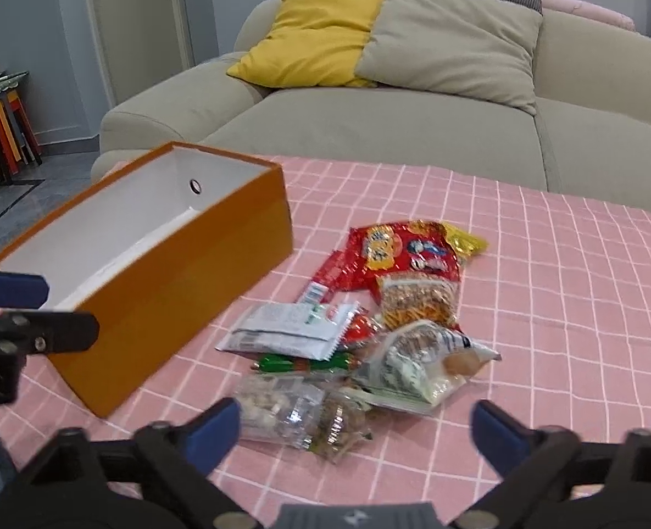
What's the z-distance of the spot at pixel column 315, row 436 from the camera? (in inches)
I'd estimate 10.9 inches.
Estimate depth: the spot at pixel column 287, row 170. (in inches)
Somewhere near 26.4 inches.
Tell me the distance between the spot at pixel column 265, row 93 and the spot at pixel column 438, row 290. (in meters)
Straight line: 0.962 meters.
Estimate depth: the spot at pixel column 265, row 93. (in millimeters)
Roughly 1116 millimeters from the viewpoint.
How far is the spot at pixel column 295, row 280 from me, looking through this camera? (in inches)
Depth: 18.1 inches.
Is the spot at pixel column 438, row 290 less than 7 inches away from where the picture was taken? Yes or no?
No.
